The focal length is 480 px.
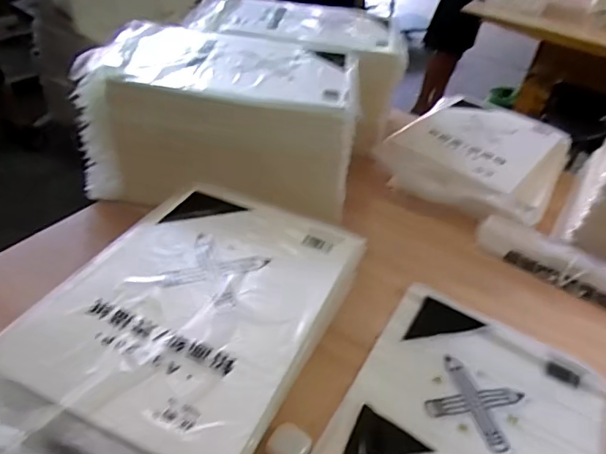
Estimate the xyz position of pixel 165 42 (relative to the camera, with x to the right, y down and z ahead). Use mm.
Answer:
(-280, -375, 981)

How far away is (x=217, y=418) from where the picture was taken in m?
0.510

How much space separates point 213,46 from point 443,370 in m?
0.764

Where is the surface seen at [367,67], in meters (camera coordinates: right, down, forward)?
(0.149, -0.367, 1.114)

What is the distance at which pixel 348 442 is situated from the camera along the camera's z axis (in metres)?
0.614

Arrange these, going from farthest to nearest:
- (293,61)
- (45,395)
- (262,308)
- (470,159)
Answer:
(470,159) > (293,61) > (262,308) > (45,395)

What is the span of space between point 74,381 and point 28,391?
0.144 feet

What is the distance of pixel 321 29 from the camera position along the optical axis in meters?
1.195

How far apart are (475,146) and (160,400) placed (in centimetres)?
95.8

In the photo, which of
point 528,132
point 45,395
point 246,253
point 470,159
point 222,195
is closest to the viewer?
point 45,395

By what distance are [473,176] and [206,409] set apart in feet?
2.702

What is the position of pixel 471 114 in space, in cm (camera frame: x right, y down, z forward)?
(47.0, -31.3, 134.8)

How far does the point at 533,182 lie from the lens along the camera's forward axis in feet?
3.772

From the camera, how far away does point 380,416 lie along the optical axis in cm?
65.1

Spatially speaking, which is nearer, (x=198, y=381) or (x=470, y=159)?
(x=198, y=381)

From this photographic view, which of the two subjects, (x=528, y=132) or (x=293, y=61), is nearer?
(x=293, y=61)

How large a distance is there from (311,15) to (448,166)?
54.2 centimetres

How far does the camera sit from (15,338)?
563 millimetres

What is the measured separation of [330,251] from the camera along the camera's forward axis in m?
0.737

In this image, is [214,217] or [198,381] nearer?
[198,381]

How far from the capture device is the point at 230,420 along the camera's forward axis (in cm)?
50.9

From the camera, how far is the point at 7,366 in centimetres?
53.2

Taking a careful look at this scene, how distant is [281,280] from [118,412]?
0.267 m
